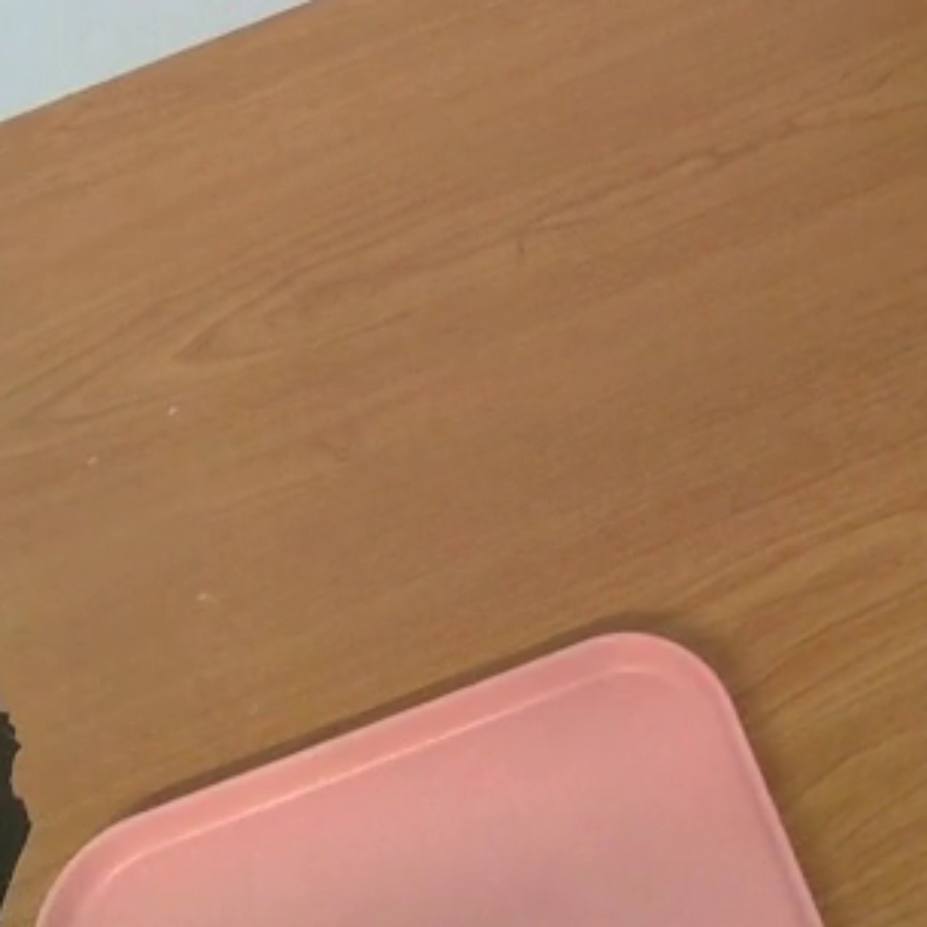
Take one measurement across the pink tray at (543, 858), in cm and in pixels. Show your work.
Physical size ≈ 21.1 cm
Opposite edges: (92, 845), (786, 845)
Size in the image = 786 - 92 = 694 px
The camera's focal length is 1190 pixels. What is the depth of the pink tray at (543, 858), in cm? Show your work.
Depth = focal length * physical size / size in the image = 1190 * 21.1 / 694 = 36.2 cm
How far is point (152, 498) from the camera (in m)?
0.45
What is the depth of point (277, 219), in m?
0.52
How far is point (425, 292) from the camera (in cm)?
47.8
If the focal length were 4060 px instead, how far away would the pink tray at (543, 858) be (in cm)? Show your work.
Depth = focal length * physical size / size in the image = 4060 * 21.1 / 694 = 123.4 cm
